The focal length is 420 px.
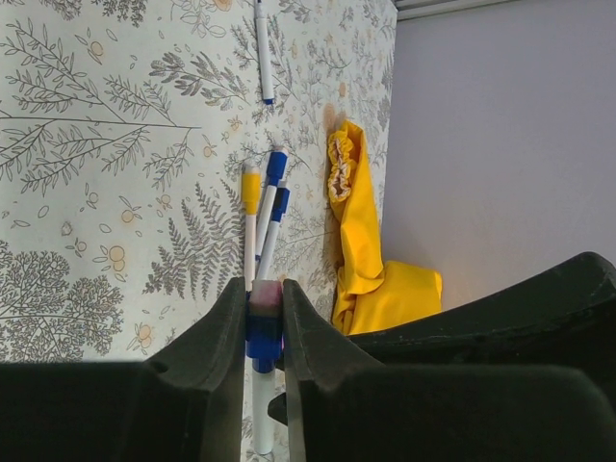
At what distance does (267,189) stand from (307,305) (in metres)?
0.28

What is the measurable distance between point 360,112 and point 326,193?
157 millimetres

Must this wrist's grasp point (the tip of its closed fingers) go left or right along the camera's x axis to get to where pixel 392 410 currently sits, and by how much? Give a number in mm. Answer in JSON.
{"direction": "right", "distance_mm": 21}

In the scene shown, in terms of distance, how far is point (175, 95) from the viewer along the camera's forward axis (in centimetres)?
27.7

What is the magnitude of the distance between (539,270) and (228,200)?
0.55 meters

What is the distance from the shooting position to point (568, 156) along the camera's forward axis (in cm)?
65.7

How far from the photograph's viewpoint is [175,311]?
0.962 ft

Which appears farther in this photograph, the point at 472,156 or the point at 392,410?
the point at 472,156

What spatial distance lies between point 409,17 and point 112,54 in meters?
0.67

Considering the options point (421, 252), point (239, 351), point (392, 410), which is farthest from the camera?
point (421, 252)

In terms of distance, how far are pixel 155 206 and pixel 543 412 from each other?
26.6 centimetres

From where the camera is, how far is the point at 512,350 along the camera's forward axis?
0.504ft

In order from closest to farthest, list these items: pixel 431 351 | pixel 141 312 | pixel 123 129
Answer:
pixel 431 351 → pixel 123 129 → pixel 141 312

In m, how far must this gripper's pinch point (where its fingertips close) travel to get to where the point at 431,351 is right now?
0.07

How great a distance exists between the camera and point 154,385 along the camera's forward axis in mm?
37

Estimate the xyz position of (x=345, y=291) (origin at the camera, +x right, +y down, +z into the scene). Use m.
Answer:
(0.048, 0.080, 0.559)

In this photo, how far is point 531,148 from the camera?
0.68 metres

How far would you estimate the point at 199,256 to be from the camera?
0.31 meters

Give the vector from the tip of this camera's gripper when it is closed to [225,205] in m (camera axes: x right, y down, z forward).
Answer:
(-0.053, -0.041, 0.188)

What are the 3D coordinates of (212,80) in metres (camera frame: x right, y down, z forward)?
(-0.073, -0.115, 0.310)

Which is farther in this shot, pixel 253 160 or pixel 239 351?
pixel 253 160

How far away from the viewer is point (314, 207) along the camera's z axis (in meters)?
0.49

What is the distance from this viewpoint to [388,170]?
78.3 centimetres

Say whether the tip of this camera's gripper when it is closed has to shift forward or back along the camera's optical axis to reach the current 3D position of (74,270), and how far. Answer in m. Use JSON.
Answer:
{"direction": "forward", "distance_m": 0.071}

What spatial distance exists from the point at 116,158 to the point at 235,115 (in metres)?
0.13

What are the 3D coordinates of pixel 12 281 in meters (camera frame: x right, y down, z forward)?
(-0.144, 0.025, 0.189)

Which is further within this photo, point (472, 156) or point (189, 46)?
point (472, 156)
